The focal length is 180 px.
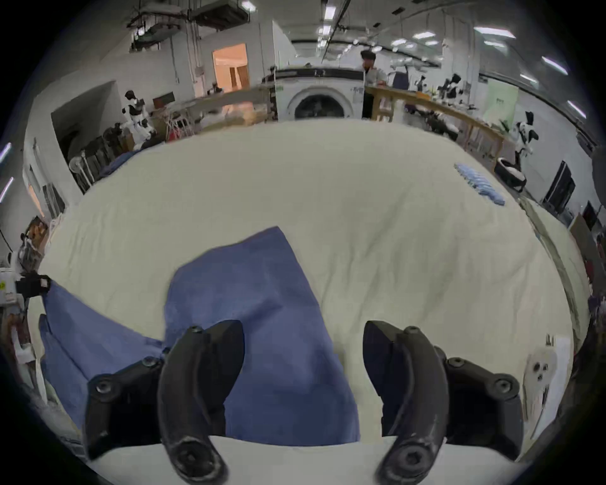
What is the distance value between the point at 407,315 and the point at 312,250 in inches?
5.23

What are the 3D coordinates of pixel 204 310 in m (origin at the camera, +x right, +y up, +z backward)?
(-0.108, -0.075, -0.169)

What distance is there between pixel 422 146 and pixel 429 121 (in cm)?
386.3

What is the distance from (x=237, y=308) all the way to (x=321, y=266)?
10.4cm

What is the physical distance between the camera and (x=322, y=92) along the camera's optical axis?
914mm

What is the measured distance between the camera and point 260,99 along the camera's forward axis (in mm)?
1104

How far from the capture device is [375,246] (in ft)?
0.710

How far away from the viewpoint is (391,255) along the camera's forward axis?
0.207 meters

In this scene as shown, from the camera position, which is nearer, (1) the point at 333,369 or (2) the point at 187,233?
(1) the point at 333,369

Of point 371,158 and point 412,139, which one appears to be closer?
point 371,158

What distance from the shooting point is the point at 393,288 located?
18.0 cm

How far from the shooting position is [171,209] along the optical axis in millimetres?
289

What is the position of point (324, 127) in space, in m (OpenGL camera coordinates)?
(0.076, 0.411, -0.554)

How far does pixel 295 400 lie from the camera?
117 millimetres

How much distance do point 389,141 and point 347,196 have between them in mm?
368

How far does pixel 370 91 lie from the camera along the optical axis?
2.955ft

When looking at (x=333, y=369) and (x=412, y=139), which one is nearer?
(x=333, y=369)

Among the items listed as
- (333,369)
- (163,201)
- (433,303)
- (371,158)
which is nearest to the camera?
(333,369)

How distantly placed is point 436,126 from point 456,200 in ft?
13.103

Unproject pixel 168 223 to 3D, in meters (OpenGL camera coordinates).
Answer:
(-0.244, 0.035, -0.265)

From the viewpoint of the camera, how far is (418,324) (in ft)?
0.497

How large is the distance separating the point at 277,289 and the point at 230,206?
174 mm

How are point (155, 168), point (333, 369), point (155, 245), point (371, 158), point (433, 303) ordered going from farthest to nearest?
point (155, 168), point (371, 158), point (155, 245), point (433, 303), point (333, 369)
